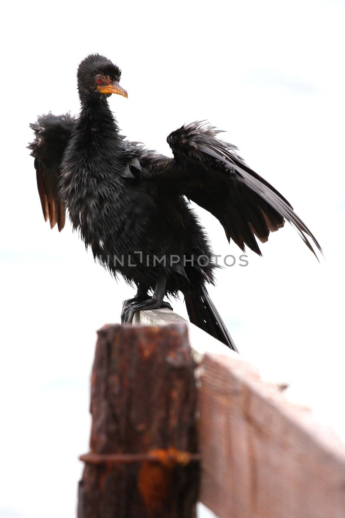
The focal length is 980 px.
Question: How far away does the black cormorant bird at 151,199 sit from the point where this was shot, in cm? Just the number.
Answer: 127.4

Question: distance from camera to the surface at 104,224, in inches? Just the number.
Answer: 50.1

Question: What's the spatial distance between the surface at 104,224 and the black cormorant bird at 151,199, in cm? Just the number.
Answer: 6.9

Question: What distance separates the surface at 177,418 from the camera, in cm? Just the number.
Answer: 75.1

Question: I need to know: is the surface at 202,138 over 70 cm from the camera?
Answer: Yes.

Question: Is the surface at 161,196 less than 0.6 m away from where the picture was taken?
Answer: No.

